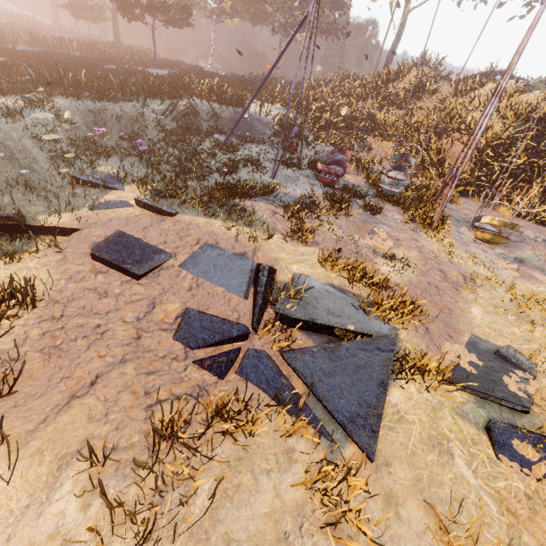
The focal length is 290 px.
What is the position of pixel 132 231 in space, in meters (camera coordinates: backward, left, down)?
(-6.90, 3.38, -1.01)

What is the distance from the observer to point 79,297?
5.00 metres

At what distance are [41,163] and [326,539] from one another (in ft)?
36.5

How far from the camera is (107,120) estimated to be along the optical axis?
12.2 meters

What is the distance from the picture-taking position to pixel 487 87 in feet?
55.9

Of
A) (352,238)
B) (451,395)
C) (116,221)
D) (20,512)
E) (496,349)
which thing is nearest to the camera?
(20,512)

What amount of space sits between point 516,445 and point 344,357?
254 cm

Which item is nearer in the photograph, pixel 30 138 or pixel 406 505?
pixel 406 505

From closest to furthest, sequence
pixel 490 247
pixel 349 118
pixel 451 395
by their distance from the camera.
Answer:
pixel 451 395 < pixel 490 247 < pixel 349 118

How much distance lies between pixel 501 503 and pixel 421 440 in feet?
3.27

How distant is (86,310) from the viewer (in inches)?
189

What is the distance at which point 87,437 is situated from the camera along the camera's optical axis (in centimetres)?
305

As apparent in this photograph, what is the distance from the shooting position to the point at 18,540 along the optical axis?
2.39 m

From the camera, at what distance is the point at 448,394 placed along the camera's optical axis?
4532 millimetres

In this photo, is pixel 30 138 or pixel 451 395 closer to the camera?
pixel 451 395

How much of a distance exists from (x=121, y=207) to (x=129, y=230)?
122 centimetres

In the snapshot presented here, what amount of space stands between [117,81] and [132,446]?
18.9 metres

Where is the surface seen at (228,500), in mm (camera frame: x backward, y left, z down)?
(-2835, 446, 2272)

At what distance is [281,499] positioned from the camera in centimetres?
303

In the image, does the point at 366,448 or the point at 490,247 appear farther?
the point at 490,247

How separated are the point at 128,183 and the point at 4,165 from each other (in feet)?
9.92

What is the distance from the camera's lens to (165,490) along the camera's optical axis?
277 centimetres

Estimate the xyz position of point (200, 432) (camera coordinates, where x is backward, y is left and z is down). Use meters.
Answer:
(-3.34, 0.85, 1.88)
